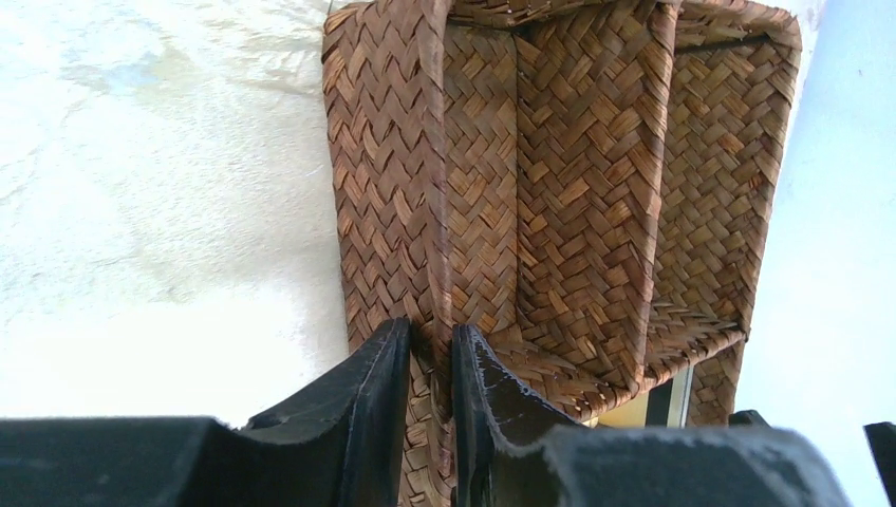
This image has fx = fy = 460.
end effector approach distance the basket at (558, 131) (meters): 0.090
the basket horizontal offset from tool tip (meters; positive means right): +0.052
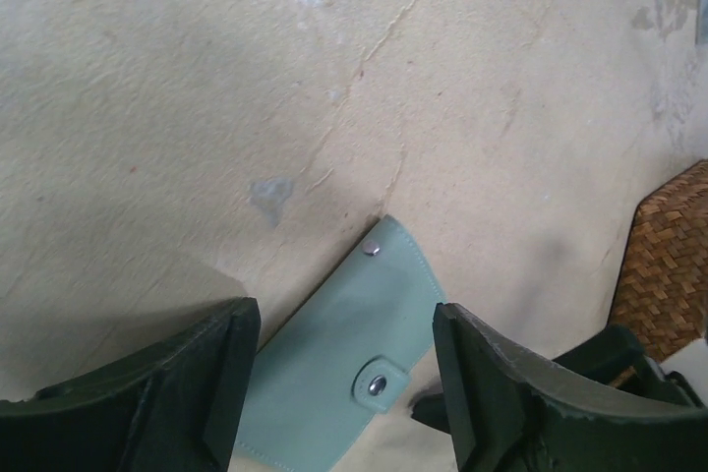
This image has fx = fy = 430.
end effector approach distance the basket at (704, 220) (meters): 0.163
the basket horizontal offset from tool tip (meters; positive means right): +0.288
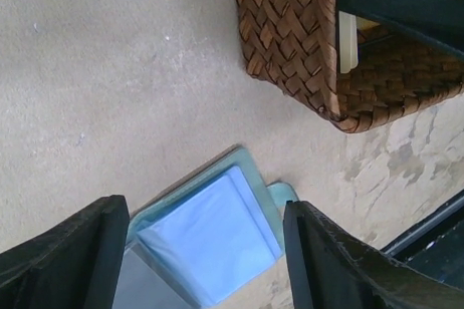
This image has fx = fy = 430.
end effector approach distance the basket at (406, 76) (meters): 0.084
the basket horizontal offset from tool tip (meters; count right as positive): +0.097
